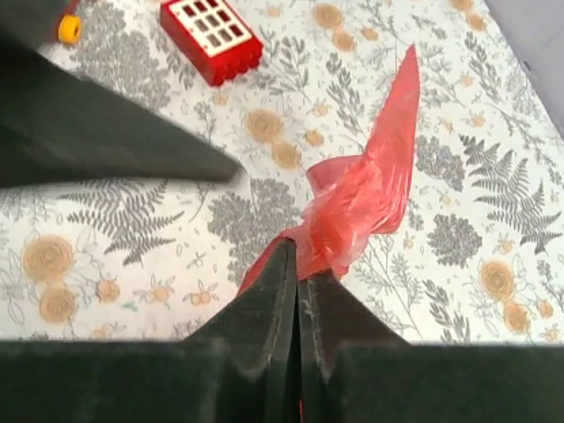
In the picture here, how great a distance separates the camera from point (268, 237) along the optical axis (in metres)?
0.505

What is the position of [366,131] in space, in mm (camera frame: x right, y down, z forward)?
(92, -88, 578)

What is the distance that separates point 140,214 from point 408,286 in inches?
10.29

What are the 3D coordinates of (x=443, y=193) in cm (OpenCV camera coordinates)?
(17.5, -1.9, 57.0)

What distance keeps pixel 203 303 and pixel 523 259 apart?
339mm

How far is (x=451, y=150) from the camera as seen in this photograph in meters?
0.594

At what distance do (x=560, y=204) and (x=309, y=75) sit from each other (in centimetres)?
32.5

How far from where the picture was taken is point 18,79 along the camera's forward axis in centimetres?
15.4

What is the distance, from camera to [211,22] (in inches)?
21.52

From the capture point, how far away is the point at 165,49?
22.05 inches

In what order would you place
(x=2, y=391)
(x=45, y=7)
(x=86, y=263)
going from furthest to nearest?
(x=86, y=263) > (x=45, y=7) > (x=2, y=391)

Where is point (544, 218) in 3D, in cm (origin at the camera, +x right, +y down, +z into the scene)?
(29.5, 0.8, 58.7)

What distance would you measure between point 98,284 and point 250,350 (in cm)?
41.0

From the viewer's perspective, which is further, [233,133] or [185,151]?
[233,133]

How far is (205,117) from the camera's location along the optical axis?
0.540 metres

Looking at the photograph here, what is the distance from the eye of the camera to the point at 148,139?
0.165 metres

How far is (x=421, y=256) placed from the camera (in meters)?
0.535

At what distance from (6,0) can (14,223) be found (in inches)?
14.00

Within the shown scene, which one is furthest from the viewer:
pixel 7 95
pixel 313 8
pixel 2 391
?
pixel 313 8

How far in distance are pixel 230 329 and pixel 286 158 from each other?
18.18 inches

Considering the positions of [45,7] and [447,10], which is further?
[447,10]

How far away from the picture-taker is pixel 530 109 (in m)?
0.647

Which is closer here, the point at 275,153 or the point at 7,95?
the point at 7,95
